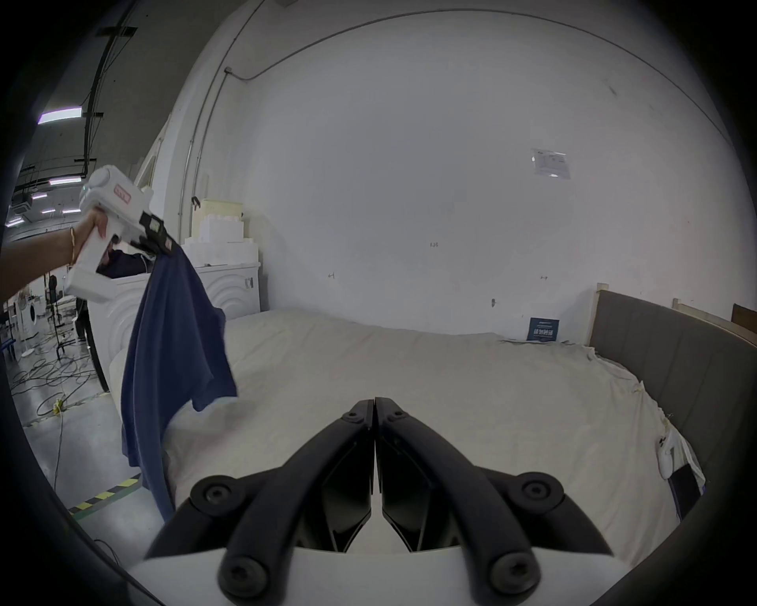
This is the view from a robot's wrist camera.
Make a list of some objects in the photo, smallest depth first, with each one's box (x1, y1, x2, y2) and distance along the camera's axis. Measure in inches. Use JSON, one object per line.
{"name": "dark blue box", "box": [527, 318, 559, 342], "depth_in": 38.9}
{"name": "white foam block", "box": [182, 238, 258, 267], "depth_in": 42.3}
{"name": "white foam block", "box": [200, 215, 244, 243], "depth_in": 45.8}

